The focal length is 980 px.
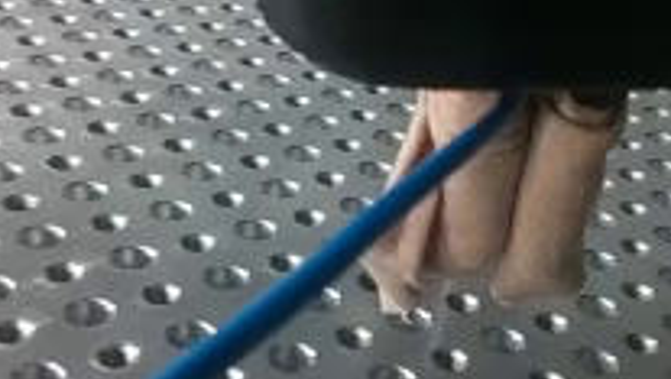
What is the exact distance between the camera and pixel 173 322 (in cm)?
20.0

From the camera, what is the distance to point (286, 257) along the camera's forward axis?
22.5 cm

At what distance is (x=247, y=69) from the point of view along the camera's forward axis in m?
0.308

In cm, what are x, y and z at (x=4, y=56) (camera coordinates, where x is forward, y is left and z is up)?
(29.4, 9.3, 3.8)

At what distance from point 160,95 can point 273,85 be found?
0.036 m

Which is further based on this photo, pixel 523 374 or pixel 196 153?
pixel 196 153

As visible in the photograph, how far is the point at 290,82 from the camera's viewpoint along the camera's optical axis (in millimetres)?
303

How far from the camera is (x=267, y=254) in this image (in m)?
0.223

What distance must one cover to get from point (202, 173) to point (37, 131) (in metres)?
0.043

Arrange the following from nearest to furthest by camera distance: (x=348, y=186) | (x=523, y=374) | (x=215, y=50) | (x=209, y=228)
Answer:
1. (x=523, y=374)
2. (x=209, y=228)
3. (x=348, y=186)
4. (x=215, y=50)

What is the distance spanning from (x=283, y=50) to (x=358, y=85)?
0.109 ft

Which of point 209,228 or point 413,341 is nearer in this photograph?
point 413,341

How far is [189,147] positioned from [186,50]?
66 millimetres

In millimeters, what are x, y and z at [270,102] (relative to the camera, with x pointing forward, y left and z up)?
(290, 19, 25)

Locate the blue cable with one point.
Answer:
[222, 351]

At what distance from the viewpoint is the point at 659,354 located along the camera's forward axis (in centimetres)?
20.7

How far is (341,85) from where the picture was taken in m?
0.305

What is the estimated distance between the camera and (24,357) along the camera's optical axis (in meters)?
0.187
